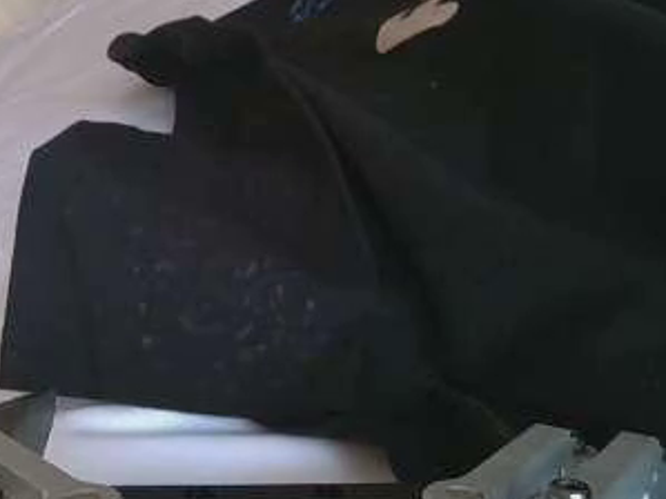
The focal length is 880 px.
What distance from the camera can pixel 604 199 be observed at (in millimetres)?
213

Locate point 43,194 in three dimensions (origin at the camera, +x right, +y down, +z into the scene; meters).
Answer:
(-0.099, -0.019, 0.291)

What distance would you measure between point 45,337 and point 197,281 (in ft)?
0.193

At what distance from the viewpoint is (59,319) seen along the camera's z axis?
10.70 inches

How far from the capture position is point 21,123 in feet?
2.055

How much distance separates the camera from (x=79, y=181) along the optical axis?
287 mm

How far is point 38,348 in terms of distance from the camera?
0.889 ft

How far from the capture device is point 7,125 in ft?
2.111

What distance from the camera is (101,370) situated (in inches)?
10.13

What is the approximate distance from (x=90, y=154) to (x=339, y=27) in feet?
0.586

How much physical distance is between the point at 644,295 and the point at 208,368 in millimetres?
111

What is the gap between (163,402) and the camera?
9.63 inches

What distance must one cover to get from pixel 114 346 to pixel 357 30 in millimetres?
214

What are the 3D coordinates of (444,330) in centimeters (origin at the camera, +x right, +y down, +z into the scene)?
(2.5, 1.9, 21.1)

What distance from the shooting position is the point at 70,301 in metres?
0.272

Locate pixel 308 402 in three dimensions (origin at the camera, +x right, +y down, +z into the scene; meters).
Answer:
(-0.006, 0.038, 0.221)
